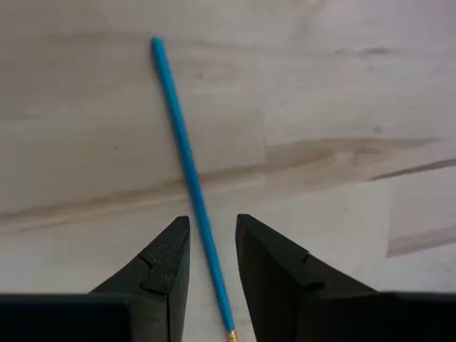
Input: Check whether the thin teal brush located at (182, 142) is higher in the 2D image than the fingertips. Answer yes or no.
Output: Yes.
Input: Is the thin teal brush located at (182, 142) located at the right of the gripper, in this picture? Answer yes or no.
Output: no
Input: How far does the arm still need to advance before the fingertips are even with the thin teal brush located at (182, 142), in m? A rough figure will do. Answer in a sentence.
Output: Counting only the direction the gripper points, the thin teal brush located at (182, 142) is ahead of the jaw tips by 0.02 m.
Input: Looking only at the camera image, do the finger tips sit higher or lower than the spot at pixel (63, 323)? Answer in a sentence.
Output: The finger tips are higher in the camera image.
